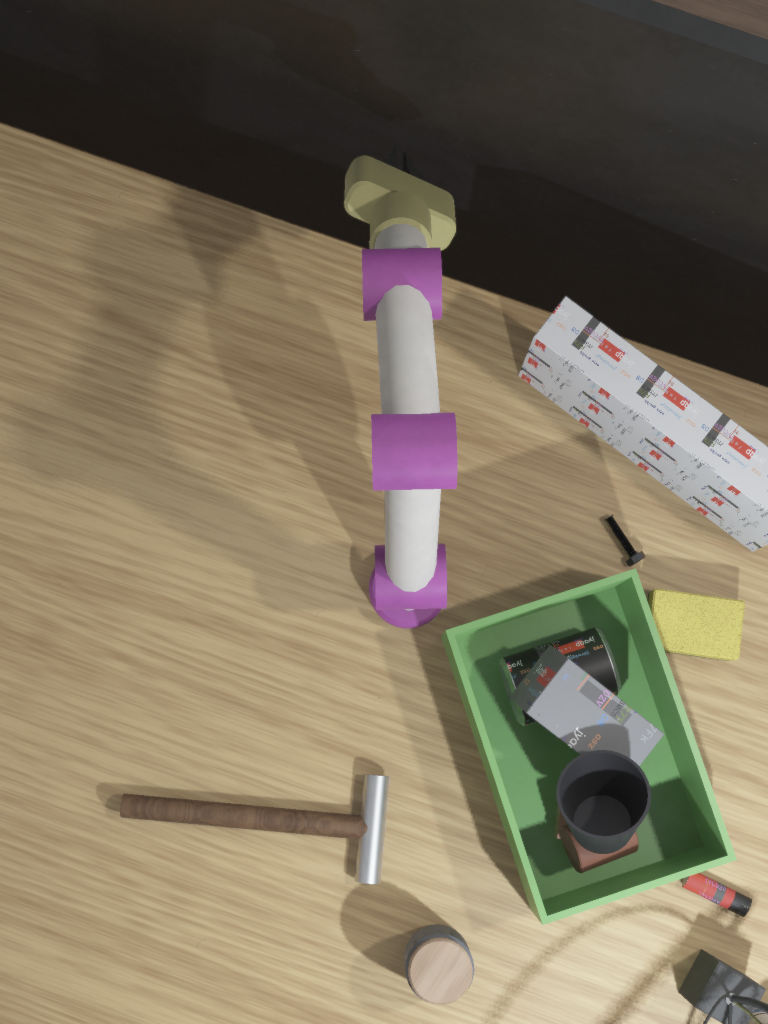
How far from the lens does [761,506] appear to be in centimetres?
154.8

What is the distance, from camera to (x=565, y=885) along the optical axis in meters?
1.674

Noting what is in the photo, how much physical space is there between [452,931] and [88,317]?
76.1 cm

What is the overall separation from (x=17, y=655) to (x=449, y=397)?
539 millimetres

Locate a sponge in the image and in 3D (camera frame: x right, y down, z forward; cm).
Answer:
[698,623], at (32.8, 11.6, 167.4)

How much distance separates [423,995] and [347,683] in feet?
1.084

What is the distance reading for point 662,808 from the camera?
1.684 metres

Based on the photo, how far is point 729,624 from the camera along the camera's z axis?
1674 mm

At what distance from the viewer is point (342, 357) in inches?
68.88

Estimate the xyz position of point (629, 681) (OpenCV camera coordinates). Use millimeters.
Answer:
(260, 180, 1701)

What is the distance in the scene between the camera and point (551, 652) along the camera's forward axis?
1.606 meters

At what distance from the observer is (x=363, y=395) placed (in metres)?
1.744

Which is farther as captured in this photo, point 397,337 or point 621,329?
point 621,329

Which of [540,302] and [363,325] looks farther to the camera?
[540,302]

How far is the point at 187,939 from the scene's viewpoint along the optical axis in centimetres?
166.9

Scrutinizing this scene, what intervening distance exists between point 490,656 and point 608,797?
201 millimetres

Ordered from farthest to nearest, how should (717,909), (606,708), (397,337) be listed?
(717,909) → (606,708) → (397,337)

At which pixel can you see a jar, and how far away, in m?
(438, 964), 1.567 m

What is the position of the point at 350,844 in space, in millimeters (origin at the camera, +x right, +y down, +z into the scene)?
(-35, 349, 1682)
